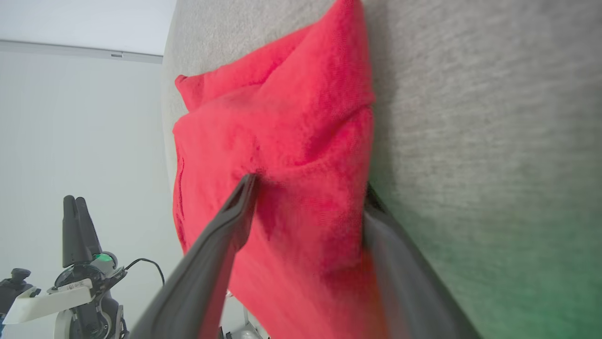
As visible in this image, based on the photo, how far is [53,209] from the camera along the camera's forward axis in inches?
28.49

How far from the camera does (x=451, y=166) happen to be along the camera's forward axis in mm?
69

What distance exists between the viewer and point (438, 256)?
0.255ft

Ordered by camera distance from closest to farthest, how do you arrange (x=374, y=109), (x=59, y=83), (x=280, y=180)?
1. (x=374, y=109)
2. (x=280, y=180)
3. (x=59, y=83)

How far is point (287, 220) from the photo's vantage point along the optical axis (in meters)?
0.110

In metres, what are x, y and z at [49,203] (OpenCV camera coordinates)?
(-0.841, 0.127, 0.727)

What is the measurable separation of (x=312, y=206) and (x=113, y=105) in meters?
1.061

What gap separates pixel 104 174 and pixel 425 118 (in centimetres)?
106.0

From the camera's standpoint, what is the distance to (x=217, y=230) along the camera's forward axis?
0.247 feet

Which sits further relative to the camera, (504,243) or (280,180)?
(280,180)

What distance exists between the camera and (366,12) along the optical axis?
0.082 m

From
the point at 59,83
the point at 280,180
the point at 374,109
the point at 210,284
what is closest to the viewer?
the point at 210,284

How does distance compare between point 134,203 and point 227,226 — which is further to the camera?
point 134,203

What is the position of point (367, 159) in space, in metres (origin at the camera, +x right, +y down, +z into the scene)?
(0.025, -0.002, 0.084)

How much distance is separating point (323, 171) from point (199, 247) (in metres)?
0.050

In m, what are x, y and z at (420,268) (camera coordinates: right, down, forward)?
(0.033, 0.028, 0.061)

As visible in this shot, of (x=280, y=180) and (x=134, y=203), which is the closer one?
(x=280, y=180)

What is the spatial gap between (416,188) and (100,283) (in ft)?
1.189

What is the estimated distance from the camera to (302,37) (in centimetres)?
10.0

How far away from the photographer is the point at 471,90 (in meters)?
0.062

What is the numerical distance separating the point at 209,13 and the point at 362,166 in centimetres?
20.4

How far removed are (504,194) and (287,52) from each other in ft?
0.328

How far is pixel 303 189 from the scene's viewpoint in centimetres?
9.8
